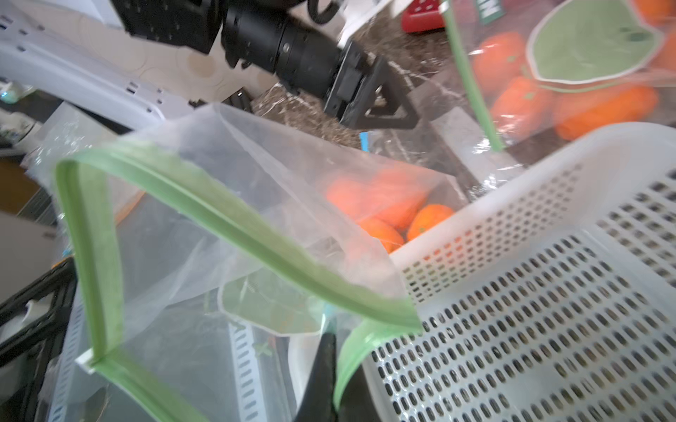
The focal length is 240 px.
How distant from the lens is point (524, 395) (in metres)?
0.217

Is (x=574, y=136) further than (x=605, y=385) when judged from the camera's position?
Yes

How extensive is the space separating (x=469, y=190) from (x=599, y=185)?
4.61 inches

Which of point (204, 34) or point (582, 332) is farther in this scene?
point (582, 332)

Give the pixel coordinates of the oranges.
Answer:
(381,205)

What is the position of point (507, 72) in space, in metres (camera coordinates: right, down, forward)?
(0.206, -0.154, 0.285)

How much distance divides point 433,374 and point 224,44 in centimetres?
37.1

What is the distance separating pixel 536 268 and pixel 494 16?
0.966 feet

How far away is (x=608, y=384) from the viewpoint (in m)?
0.202

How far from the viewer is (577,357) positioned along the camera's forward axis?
0.715 ft

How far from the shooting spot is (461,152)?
343 millimetres

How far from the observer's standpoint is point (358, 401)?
0.061 metres

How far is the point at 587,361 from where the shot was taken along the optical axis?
0.213 metres

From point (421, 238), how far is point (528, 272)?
0.484ft

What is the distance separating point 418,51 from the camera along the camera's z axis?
46.2 centimetres

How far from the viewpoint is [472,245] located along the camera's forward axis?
234mm

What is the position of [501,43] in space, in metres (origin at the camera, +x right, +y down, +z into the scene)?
(0.206, -0.195, 0.296)

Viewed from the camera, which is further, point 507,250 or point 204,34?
point 507,250
